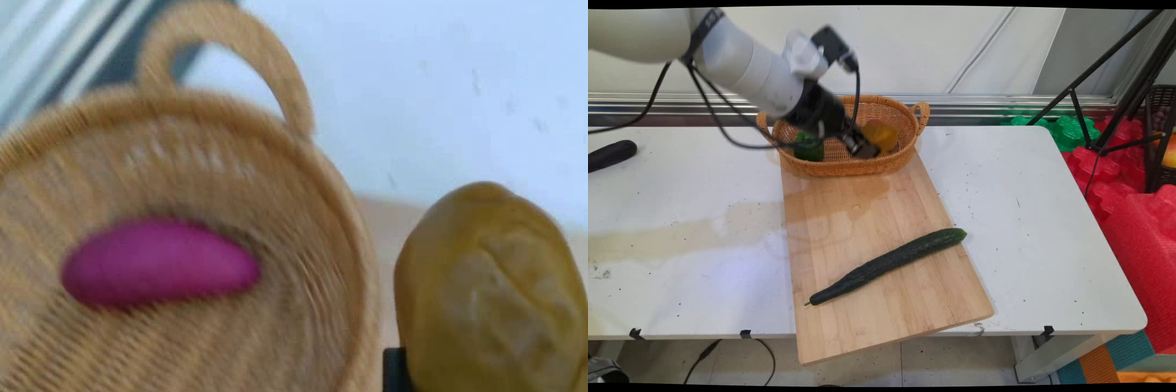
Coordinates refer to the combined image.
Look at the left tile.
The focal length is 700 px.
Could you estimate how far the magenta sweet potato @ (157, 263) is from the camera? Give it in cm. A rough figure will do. About 40 centimeters.
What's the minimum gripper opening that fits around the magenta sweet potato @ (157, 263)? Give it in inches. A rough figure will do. Looks like 2 inches.
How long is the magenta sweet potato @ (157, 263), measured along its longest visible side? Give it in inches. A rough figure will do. Approximately 4 inches.
